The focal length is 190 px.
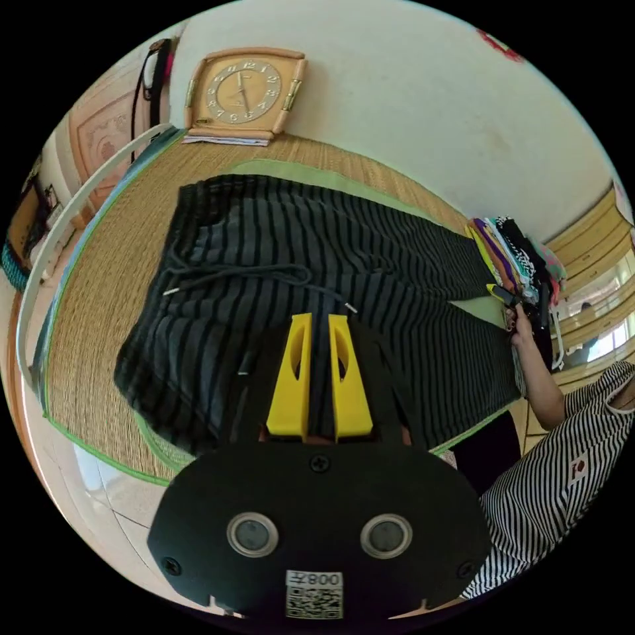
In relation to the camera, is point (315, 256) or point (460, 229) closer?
point (315, 256)

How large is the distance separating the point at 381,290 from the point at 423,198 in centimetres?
94.1

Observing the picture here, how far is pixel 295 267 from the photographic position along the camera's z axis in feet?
1.272

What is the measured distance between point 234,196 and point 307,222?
0.698ft

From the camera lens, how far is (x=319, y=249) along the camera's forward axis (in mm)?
425

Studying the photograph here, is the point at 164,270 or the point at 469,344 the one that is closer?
the point at 164,270

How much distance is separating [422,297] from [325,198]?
430 millimetres

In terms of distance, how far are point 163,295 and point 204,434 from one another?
26.8cm

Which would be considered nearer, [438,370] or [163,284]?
[163,284]

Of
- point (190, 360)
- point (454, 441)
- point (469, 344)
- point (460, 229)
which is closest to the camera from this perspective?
point (190, 360)

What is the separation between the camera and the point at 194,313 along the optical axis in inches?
11.60

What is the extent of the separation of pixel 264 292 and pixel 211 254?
5.50 inches

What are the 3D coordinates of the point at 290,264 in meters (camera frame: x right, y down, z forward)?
(-0.060, -0.123, 0.382)

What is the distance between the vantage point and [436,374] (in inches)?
18.96

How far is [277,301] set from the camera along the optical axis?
37.5 cm

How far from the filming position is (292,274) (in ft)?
1.298

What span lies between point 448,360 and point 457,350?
70mm

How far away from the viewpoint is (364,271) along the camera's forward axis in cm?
43.8

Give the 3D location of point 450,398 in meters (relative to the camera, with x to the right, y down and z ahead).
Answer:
(0.406, 0.235, 0.464)

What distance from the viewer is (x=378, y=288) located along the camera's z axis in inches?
17.28

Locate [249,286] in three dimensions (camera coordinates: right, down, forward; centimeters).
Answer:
(-14.4, -7.5, 36.1)

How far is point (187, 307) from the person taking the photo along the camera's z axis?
11.48 inches

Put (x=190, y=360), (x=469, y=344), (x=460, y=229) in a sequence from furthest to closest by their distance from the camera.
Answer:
1. (x=460, y=229)
2. (x=469, y=344)
3. (x=190, y=360)
